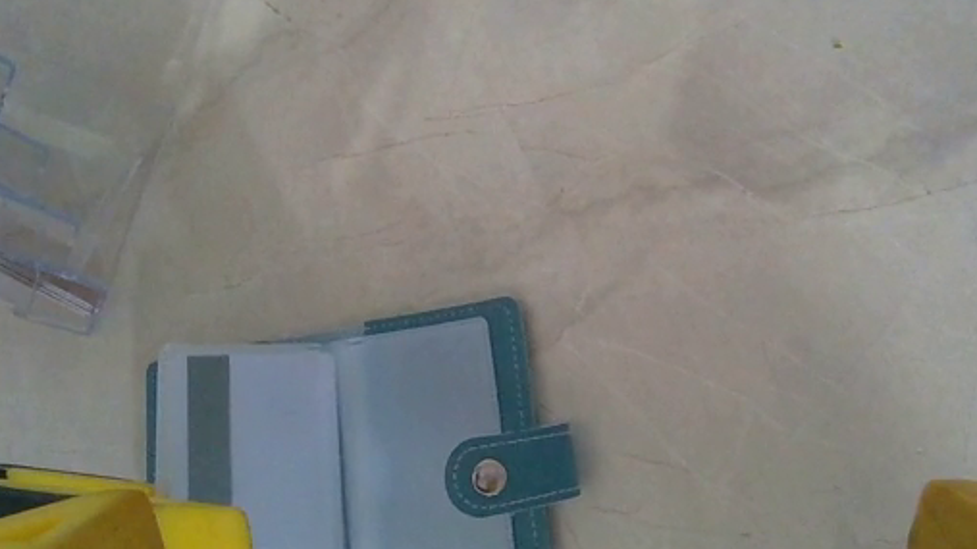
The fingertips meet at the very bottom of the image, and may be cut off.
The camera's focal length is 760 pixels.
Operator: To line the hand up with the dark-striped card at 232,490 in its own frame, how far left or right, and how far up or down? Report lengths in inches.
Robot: left 3.9 inches / down 4.5 inches
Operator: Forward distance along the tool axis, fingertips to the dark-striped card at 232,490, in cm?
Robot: 12.2 centimetres
